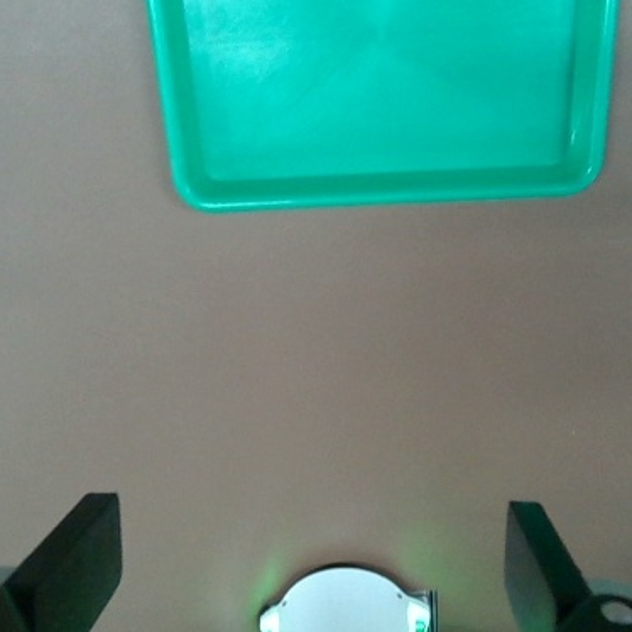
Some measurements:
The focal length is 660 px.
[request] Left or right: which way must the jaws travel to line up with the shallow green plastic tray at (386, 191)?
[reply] right
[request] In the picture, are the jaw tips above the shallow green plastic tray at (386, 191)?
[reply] no
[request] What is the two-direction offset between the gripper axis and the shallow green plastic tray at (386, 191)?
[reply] 3.4 centimetres right, 10.9 centimetres up
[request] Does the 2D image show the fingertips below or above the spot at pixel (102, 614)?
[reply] above
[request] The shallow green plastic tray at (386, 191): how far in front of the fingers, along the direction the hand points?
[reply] roughly 37.0 centimetres
